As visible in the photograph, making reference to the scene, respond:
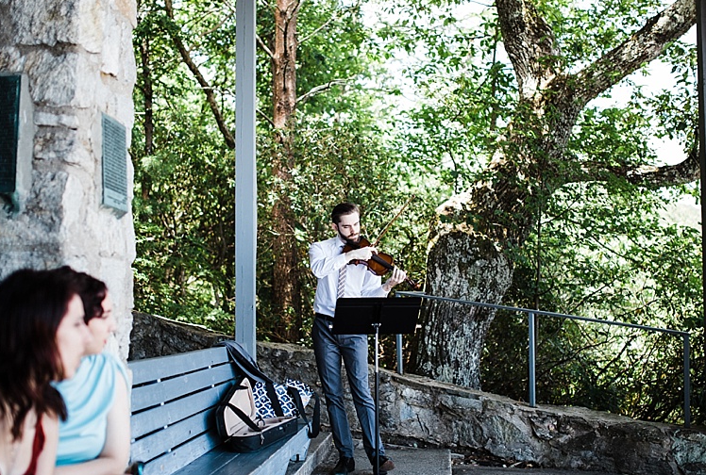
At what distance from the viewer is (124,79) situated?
2975 mm

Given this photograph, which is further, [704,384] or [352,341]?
[704,384]

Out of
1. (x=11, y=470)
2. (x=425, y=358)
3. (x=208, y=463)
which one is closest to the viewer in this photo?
(x=11, y=470)

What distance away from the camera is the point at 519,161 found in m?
7.22

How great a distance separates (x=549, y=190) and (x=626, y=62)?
1.40 m

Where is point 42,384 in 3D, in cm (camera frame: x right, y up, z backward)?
(-83, -39, -214)

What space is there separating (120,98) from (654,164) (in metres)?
5.65

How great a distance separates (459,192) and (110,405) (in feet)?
18.2

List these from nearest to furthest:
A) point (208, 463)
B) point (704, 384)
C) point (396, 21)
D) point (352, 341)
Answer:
point (208, 463) → point (352, 341) → point (704, 384) → point (396, 21)

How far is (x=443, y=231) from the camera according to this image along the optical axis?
23.8ft

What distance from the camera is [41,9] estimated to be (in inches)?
107

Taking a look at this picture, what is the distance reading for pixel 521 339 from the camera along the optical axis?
23.2 ft

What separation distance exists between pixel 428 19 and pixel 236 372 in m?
5.41

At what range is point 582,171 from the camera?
7.25 m

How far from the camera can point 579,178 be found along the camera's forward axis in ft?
23.7

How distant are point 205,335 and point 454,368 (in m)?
2.18

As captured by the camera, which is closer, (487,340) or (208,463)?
(208,463)

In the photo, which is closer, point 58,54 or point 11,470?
point 11,470

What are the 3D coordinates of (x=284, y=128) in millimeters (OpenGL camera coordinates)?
(-658, 1050, -7699)

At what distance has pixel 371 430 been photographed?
4289 mm

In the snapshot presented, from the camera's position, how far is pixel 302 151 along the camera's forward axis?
24.5 ft

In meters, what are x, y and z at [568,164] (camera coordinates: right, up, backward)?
(1.94, 0.66, -7.14)

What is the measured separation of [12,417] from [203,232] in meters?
6.42
